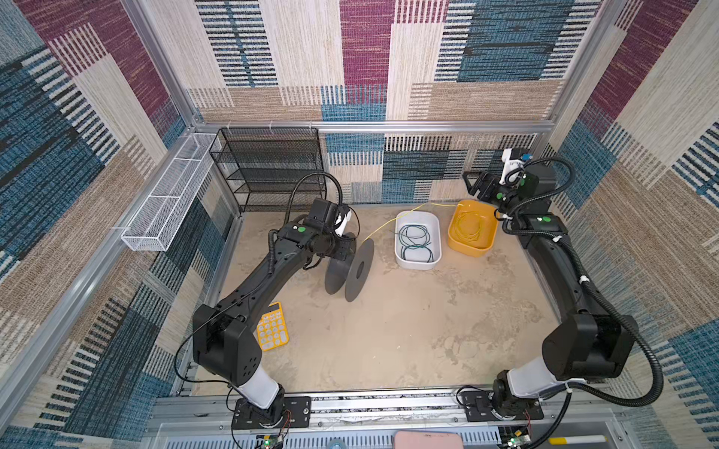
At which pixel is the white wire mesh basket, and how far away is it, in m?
(157, 223), 0.718 m
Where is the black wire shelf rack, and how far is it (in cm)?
(266, 170), 112.3 cm
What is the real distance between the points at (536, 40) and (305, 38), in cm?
64.8
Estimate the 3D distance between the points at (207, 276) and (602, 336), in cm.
111.2
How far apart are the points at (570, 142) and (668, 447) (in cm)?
81.9
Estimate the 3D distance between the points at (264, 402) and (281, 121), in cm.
82.3
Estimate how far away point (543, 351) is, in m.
0.510
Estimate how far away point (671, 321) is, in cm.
61.9
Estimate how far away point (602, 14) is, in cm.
75.7
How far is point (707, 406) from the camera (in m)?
0.558
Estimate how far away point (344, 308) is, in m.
0.938
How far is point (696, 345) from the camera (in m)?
0.574
